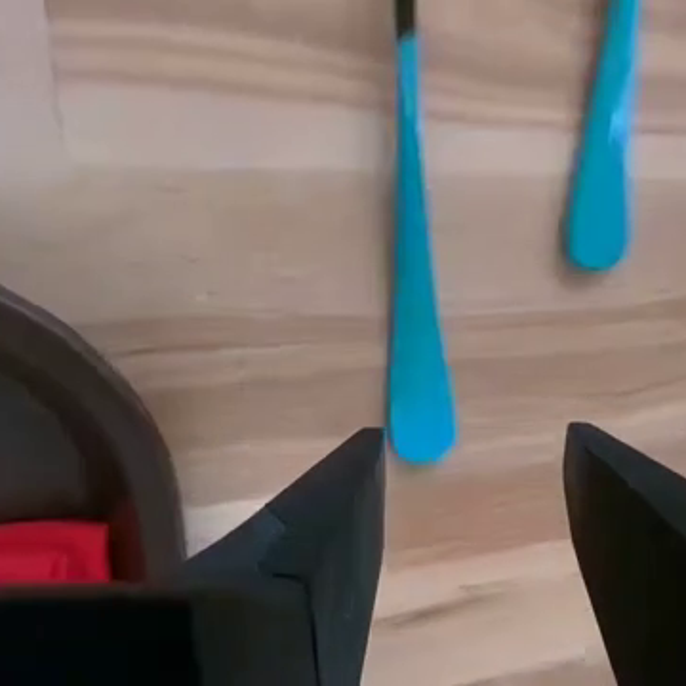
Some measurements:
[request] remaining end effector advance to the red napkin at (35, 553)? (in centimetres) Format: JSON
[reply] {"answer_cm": 2.0}
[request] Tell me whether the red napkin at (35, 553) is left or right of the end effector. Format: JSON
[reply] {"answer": "left"}
